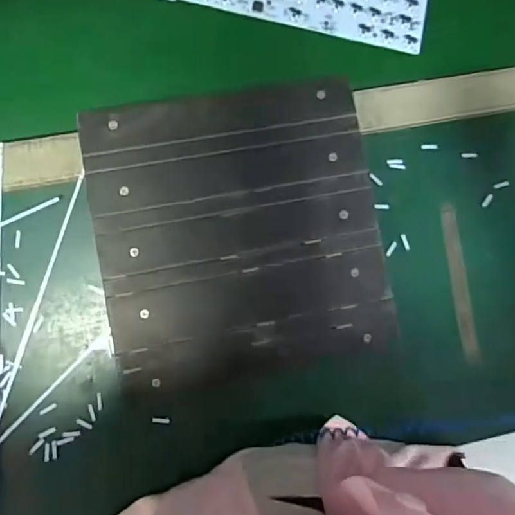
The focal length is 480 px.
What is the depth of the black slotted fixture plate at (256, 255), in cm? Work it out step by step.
Opposite edges: (215, 93), (260, 367)
True span: about 24.6 cm
Apparent span = sqrt((260 - 215)^2 + (367 - 93)^2) = 278 px
Distance from the camera = focal length * true span / apparent span = 480 * 24.6 / 278 = 42.5 cm
